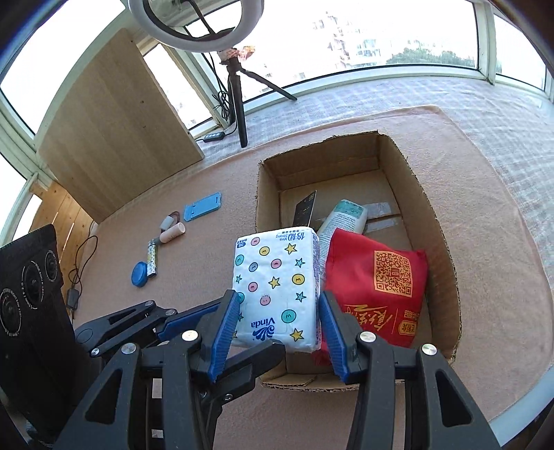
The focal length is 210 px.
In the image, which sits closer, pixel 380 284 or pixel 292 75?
pixel 380 284

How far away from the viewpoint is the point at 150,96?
1.041 ft

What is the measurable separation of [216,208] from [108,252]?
1.302 feet

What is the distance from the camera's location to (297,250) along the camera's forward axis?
11.7 cm

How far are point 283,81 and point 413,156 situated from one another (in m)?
0.40

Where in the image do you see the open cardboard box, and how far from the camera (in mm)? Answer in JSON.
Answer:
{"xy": [417, 213], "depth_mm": 184}

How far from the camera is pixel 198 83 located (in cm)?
37.3

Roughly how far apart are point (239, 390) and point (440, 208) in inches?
11.09

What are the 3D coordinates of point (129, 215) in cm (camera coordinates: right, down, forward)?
(-42.0, -7.1, 49.5)

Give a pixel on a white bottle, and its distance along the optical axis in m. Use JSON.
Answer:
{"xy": [346, 216], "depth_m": 0.223}

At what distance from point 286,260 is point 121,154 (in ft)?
1.84

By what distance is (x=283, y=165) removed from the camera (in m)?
0.27

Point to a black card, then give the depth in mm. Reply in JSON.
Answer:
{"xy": [304, 208], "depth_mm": 252}

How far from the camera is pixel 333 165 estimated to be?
0.875 feet

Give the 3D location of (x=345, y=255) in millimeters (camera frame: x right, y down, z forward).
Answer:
(58, 13, 180)

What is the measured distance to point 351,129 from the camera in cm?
32.6

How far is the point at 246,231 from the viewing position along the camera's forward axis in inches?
11.93

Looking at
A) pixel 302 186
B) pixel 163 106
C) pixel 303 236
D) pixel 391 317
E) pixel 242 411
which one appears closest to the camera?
pixel 303 236

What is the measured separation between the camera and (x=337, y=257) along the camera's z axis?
0.19m

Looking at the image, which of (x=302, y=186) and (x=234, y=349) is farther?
(x=302, y=186)

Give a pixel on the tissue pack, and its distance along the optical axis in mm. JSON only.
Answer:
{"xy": [277, 287], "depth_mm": 113}

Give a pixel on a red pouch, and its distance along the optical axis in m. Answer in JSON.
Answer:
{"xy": [377, 290], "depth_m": 0.147}
